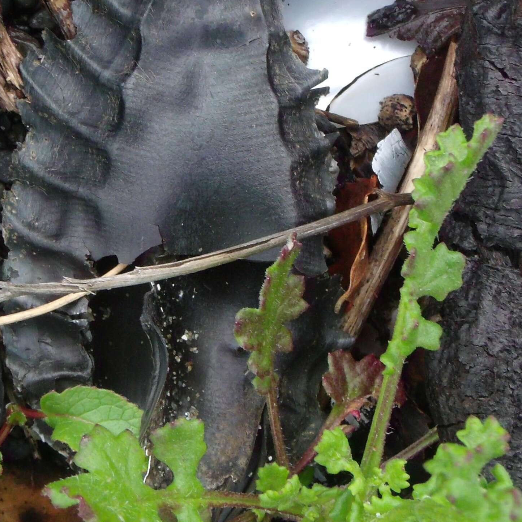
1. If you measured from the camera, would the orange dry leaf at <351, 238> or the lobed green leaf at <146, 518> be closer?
the lobed green leaf
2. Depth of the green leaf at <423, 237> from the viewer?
approx. 178 millimeters
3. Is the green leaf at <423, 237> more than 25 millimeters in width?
no
